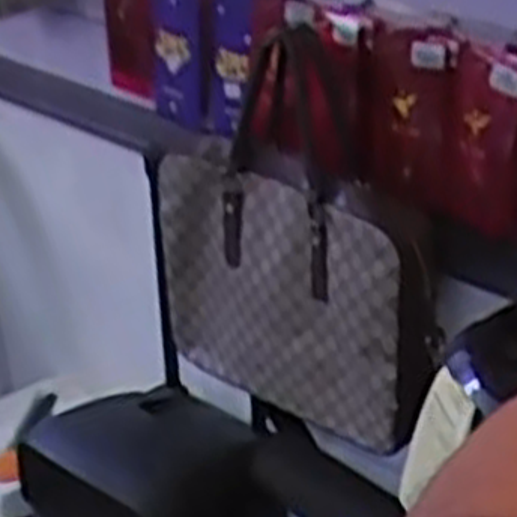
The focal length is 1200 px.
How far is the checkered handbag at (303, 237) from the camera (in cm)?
131.4
